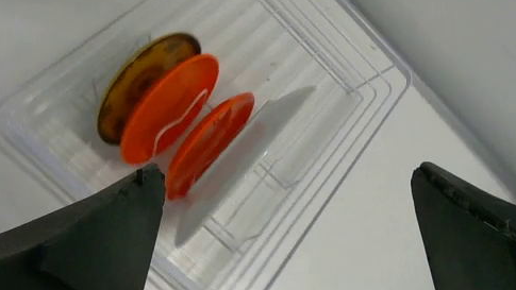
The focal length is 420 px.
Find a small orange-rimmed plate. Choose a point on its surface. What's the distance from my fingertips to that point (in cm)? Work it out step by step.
Where the fingertips would meet: pixel (284, 171), depth: about 14.9 cm
Small orange-rimmed plate: pixel (172, 103), depth: about 42.9 cm
Ahead = object depth - fingertip depth = 42.9 - 14.9 = 28.0 cm
Right of the fingertips: about -11.7 cm
Down from the fingertips: about -2.5 cm
Distance = sqrt(ahead^2 + right^2 + down^2) = sqrt(28.0^2 + (-11.7)^2 + (-2.5)^2) = 30.4 cm
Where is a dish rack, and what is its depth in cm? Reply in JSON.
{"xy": [281, 32], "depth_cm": 65.0}
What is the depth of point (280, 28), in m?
0.652
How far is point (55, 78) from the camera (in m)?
0.488
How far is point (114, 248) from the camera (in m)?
0.107
